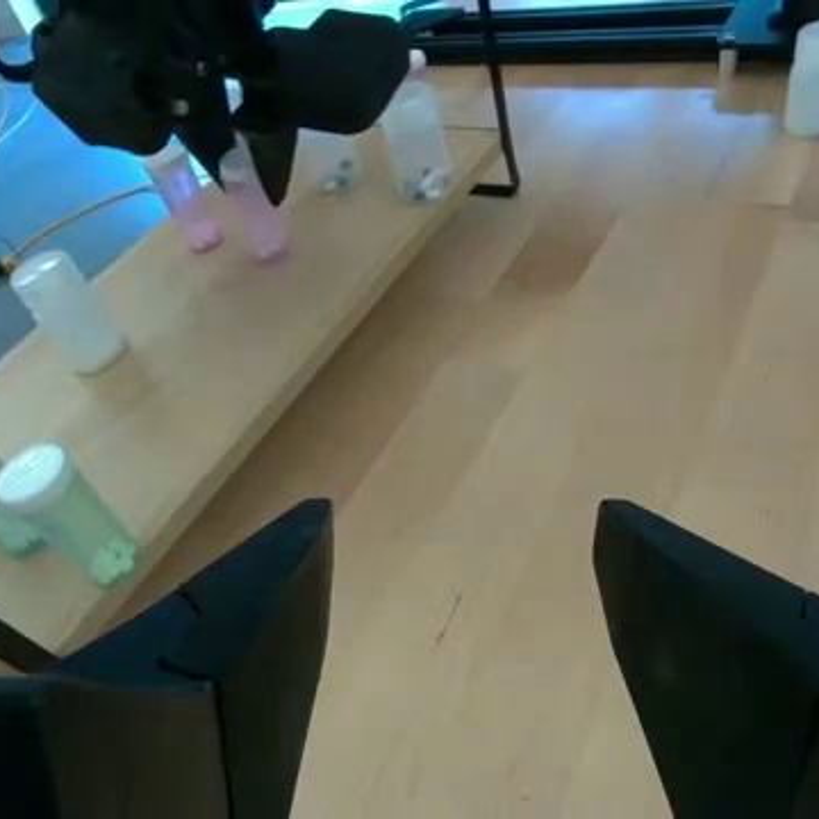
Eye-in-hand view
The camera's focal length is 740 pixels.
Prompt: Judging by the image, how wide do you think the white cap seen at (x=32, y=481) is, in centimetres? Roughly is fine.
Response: 3 centimetres

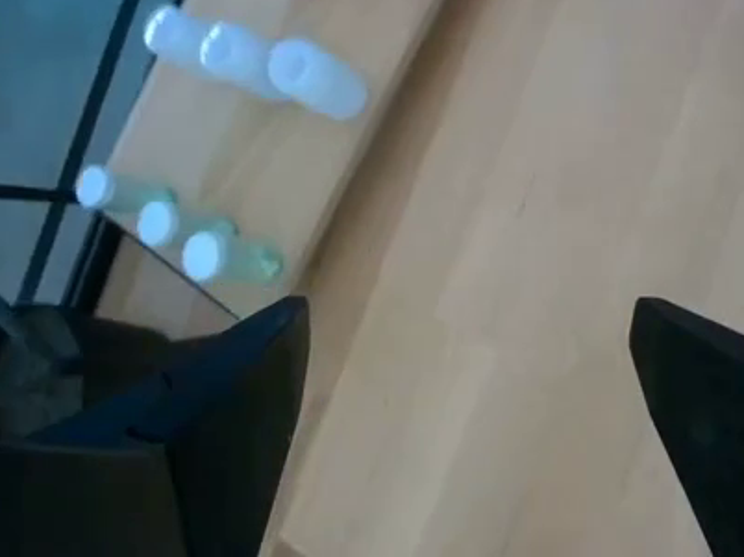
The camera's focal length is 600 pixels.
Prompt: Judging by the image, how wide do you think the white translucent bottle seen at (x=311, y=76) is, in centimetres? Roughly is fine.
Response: 3 centimetres

